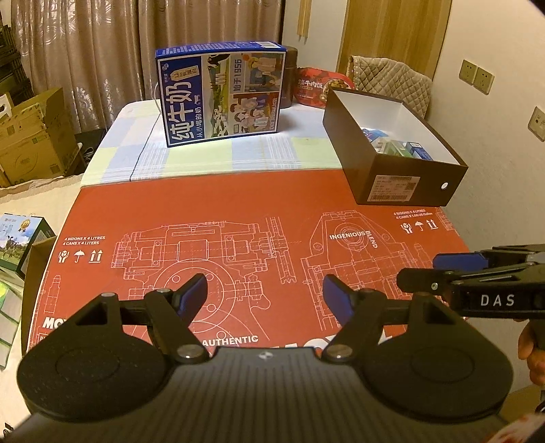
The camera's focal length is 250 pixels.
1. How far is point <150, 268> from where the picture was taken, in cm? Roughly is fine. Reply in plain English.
Point <150, 268> appears at a camera distance of 34 cm.
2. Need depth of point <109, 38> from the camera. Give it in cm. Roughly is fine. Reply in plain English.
The z-distance from the camera to point <109, 38> is 105 cm.
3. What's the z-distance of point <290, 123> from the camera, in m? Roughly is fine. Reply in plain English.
The camera is separated from point <290, 123> by 0.67 m.
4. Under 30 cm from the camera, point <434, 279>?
Yes
